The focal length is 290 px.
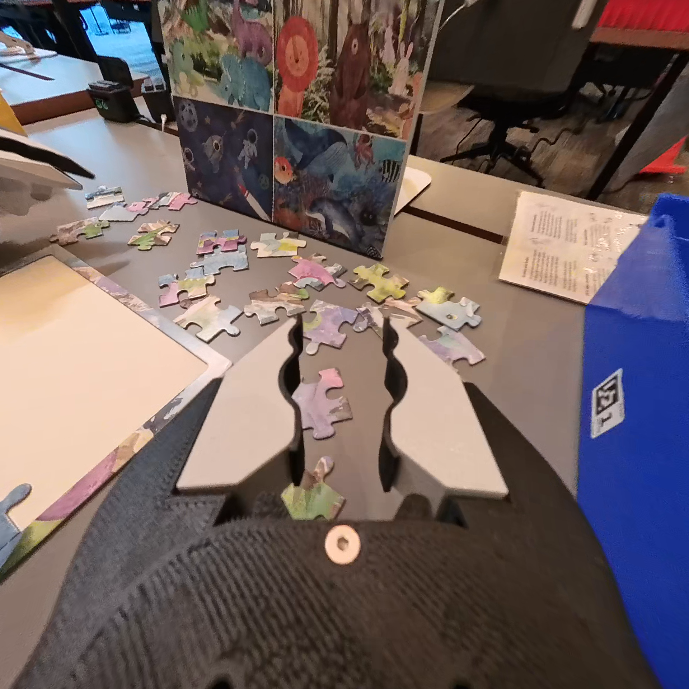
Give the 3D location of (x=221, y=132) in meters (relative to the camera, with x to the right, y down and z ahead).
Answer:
(-0.145, -0.249, 0.341)

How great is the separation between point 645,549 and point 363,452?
13.6 cm

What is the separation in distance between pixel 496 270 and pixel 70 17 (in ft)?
6.05

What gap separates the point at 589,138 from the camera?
2442 millimetres

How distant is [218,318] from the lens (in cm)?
27.1

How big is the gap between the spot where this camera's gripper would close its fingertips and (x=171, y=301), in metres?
0.22

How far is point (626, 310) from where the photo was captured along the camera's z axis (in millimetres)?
199

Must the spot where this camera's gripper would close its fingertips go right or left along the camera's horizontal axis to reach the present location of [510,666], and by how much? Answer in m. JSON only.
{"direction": "right", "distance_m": 0.022}

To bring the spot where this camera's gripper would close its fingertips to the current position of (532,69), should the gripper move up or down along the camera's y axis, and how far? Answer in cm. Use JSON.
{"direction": "up", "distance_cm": 19.9}

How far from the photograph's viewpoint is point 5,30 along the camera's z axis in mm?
3085

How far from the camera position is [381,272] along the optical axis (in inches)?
12.27

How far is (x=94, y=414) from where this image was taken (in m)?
0.21

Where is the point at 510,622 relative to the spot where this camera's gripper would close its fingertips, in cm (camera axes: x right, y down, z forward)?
(2.4, 5.5, -11.1)

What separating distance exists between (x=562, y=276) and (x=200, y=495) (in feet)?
1.23

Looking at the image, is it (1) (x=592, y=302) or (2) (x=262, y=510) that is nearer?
(2) (x=262, y=510)

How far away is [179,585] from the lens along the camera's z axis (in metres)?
0.04

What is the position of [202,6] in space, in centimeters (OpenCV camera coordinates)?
(-13.9, -33.1, 28.3)

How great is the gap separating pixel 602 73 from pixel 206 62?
1508mm

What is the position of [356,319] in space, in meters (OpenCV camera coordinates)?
(0.011, -0.024, 0.273)

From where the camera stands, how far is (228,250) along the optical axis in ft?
1.09

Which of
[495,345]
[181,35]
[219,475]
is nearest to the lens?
[219,475]

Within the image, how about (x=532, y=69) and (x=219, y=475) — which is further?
(x=532, y=69)

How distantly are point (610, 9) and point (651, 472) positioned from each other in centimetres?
157.9

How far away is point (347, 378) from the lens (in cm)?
23.4

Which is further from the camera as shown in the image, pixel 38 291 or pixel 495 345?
pixel 38 291

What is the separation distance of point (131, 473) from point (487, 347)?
10.12 inches

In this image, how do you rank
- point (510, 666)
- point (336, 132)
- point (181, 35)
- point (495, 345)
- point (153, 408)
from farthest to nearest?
1. point (181, 35)
2. point (336, 132)
3. point (495, 345)
4. point (153, 408)
5. point (510, 666)
